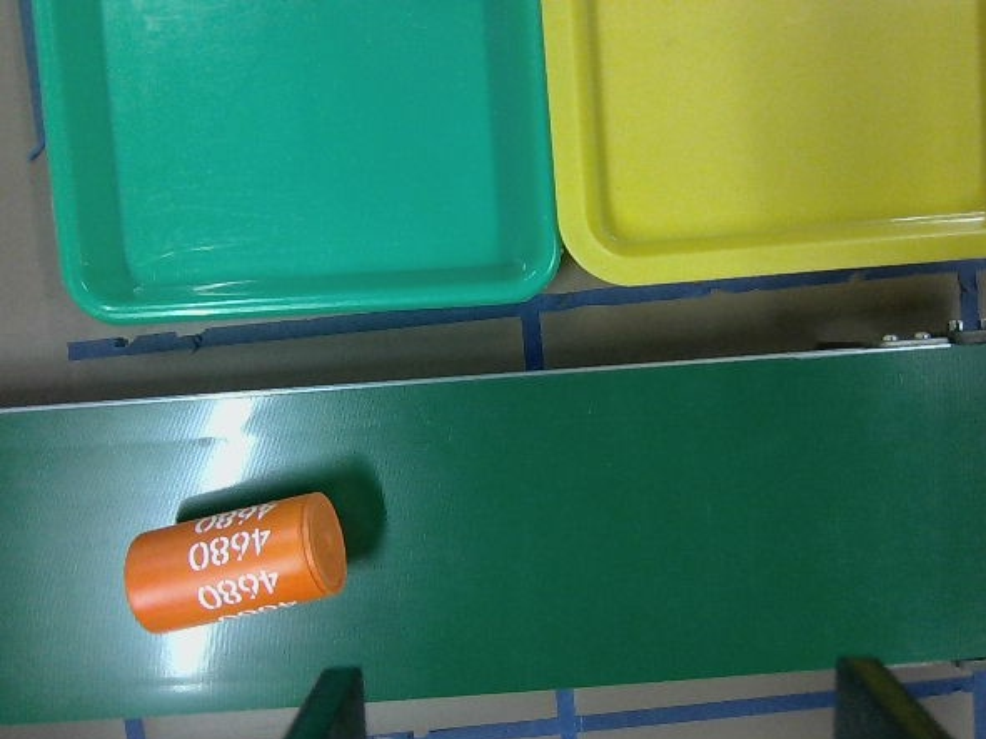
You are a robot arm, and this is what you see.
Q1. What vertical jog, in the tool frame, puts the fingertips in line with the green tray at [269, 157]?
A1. The gripper should go 16.2 cm up.

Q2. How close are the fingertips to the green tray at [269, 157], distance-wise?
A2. 34.3 cm in a straight line.

